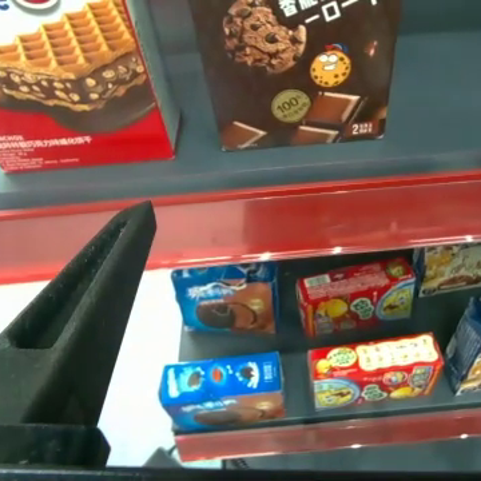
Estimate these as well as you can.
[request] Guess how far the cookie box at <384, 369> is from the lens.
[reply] 49 cm
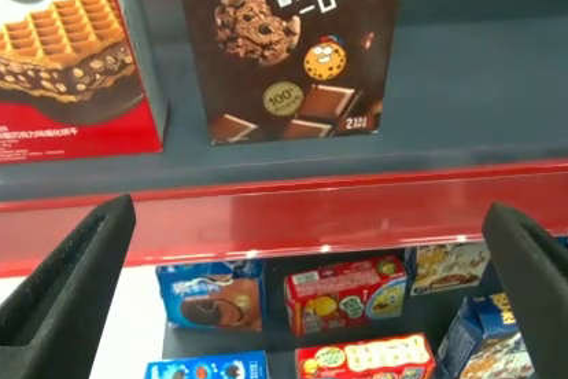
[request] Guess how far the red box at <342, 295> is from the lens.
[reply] 54 cm
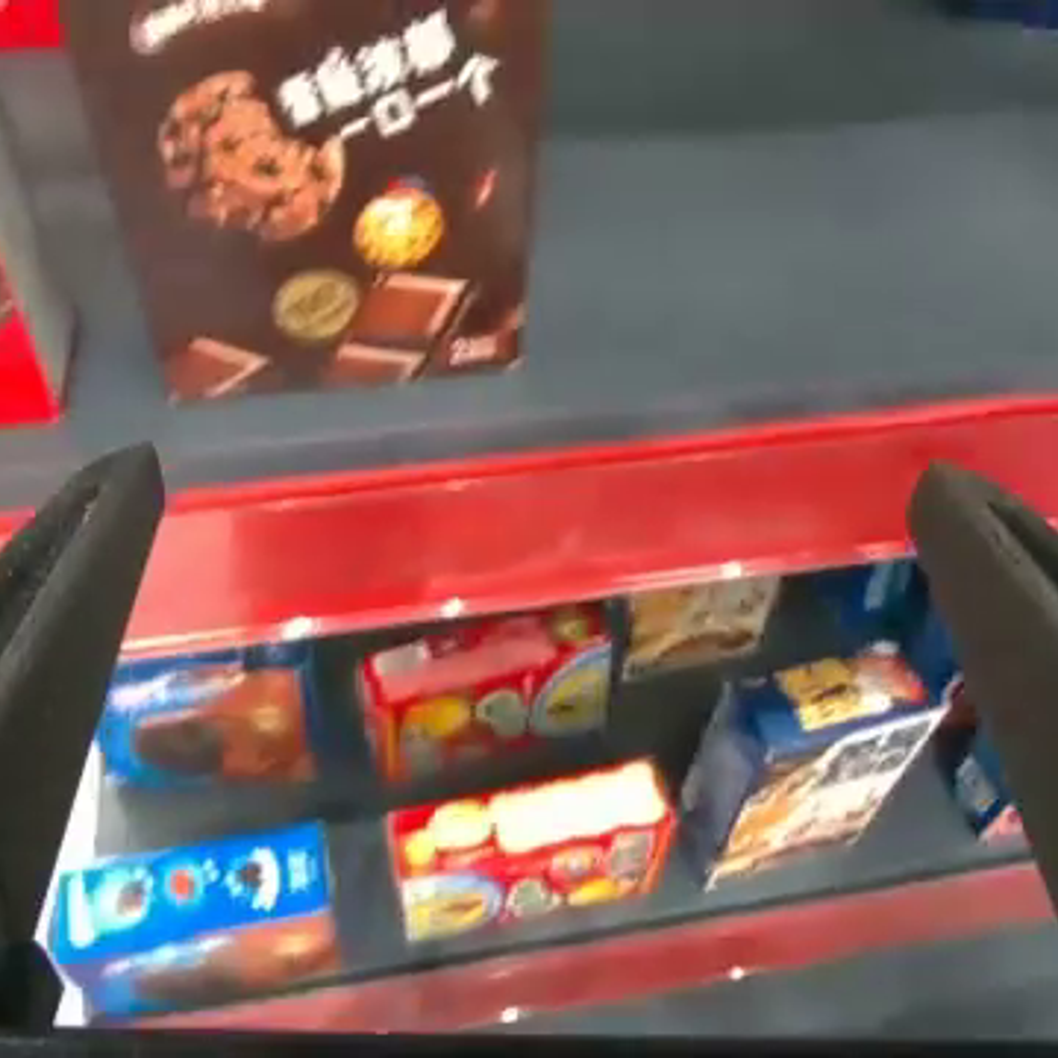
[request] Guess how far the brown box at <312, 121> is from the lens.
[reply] 19 cm
